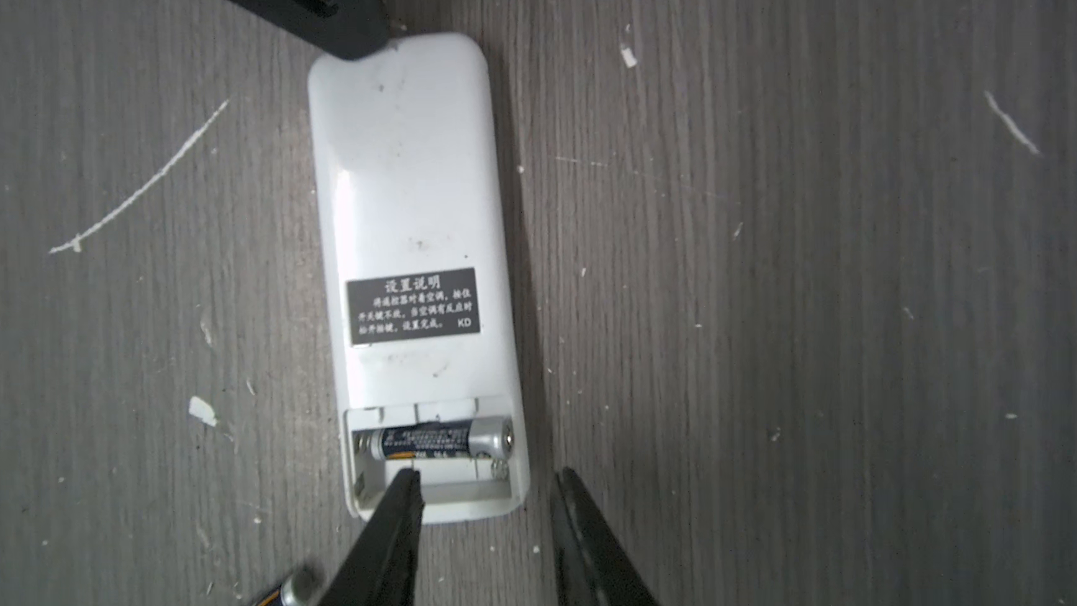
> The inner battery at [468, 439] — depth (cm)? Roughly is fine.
12 cm.
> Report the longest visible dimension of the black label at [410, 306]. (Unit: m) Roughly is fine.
0.04 m.
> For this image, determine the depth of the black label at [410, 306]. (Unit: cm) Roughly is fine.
12 cm.
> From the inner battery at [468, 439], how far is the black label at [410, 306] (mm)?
38 mm.
